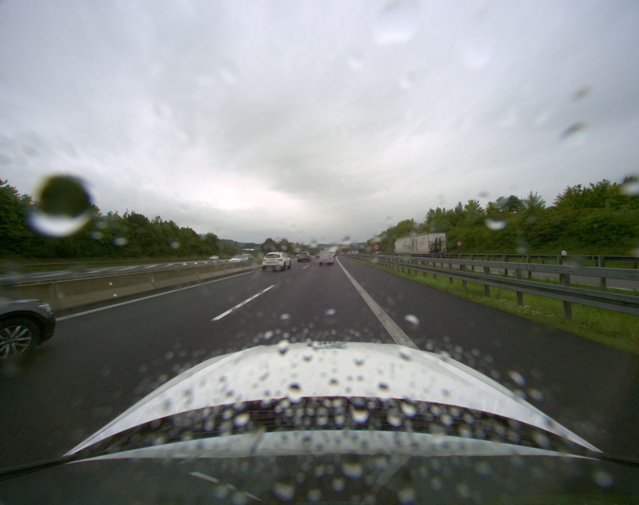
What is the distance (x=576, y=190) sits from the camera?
2457 centimetres

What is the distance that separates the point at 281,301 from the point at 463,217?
2003 inches

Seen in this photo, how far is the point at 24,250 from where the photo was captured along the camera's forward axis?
104 feet

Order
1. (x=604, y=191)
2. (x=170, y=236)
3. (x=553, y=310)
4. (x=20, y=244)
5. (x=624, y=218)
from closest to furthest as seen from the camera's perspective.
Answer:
(x=553, y=310) → (x=624, y=218) → (x=604, y=191) → (x=20, y=244) → (x=170, y=236)

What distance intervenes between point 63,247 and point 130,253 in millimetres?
13565

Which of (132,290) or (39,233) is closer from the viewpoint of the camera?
(132,290)

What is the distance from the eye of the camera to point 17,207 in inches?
1307

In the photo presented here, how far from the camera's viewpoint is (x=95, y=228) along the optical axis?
40400 mm

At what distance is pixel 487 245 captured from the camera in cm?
3553

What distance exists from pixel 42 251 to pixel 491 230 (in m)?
61.9

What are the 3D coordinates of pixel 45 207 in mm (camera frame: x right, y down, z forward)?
(-44656, -6869, 38306)

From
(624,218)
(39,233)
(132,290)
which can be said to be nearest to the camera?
(132,290)

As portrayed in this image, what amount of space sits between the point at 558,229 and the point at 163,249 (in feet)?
250

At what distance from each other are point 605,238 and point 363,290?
23682mm

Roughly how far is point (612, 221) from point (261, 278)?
27.2m

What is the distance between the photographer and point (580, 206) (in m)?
23.5

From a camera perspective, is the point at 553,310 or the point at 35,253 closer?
the point at 553,310

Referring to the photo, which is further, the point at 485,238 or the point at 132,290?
the point at 485,238

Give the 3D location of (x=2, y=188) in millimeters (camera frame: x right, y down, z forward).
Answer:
(-43797, -8426, 32582)

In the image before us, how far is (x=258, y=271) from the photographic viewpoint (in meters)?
20.3

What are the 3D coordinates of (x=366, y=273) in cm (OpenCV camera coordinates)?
(304, 157, 1724)

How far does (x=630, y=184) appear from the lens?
69.7 feet

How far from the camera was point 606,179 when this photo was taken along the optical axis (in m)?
23.9
